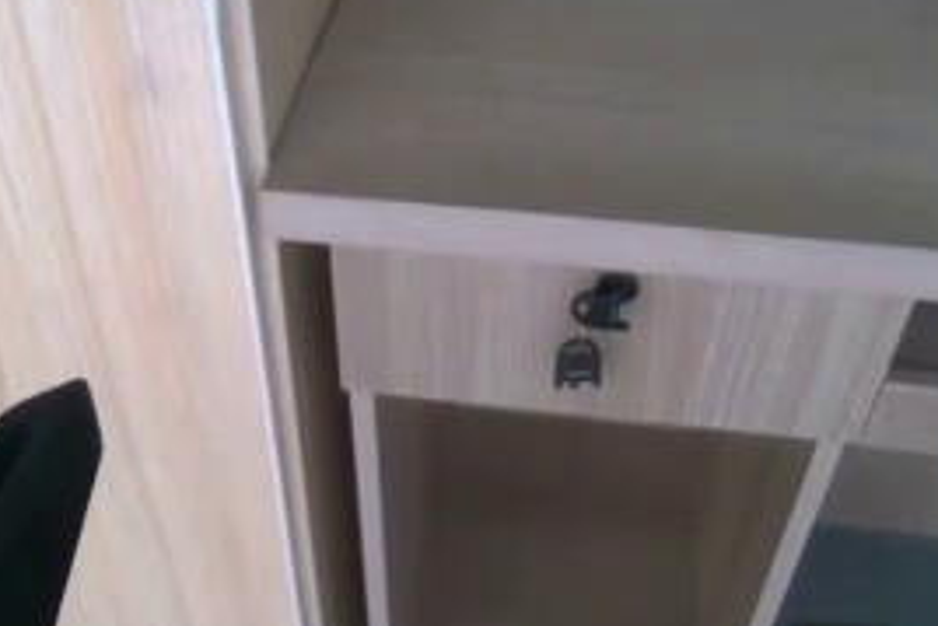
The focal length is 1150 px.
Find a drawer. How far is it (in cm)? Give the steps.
Location: (740, 358)
Endpoints: (338, 319), (882, 371)
Size in pixels = sqrt((882 - 338)^2 + (371 - 319)^2) = 546 px
True size: about 28.9 cm
Depth = focal length * true size / size in pixels = 1150 * 28.9 / 546 = 60.9 cm
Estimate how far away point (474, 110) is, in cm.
59.9
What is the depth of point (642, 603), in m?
1.110
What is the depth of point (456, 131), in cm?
58.8
